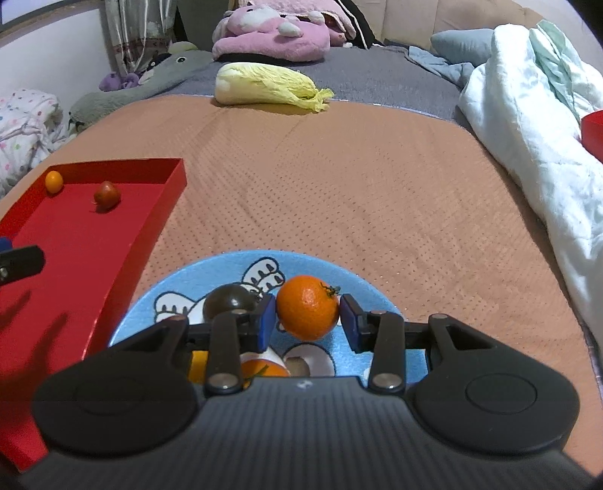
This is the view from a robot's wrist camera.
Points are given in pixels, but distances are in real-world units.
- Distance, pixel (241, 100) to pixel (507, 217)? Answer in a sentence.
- From pixel (241, 100) to pixel (507, 217) it is 18.0in.
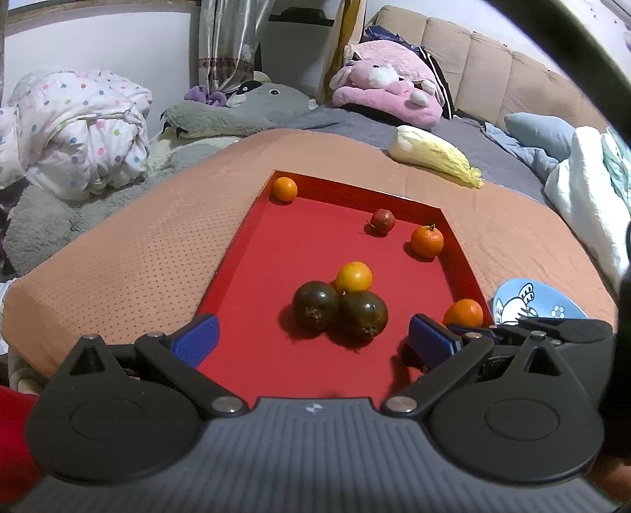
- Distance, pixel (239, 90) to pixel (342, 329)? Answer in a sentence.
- From pixel (239, 90) to pixel (342, 329) it is 54.5in.
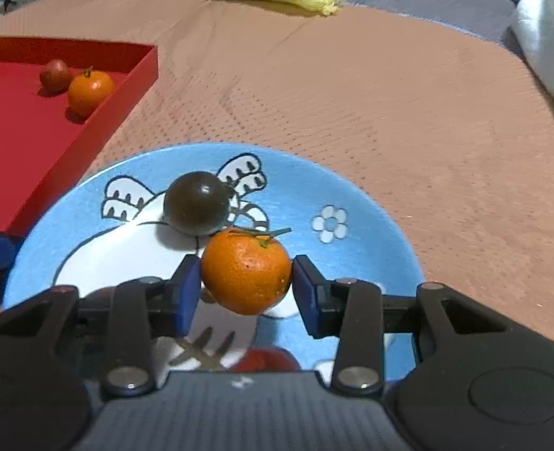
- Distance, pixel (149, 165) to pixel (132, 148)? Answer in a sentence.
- From pixel (149, 165) to pixel (132, 148) it is 2.1in.
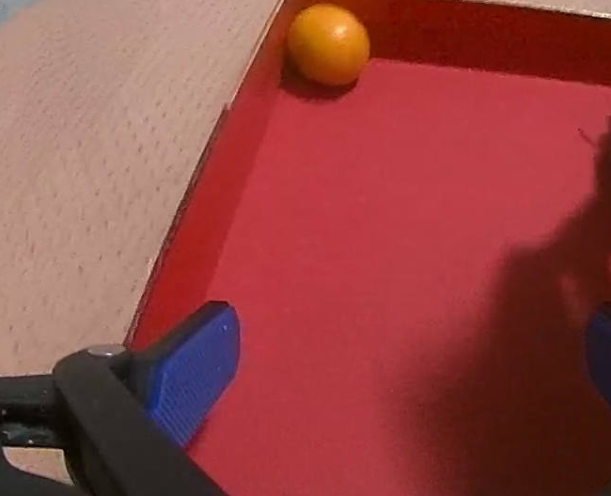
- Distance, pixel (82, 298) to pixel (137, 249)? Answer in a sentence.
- From pixel (82, 298) to pixel (137, 249) it is 1.0in.
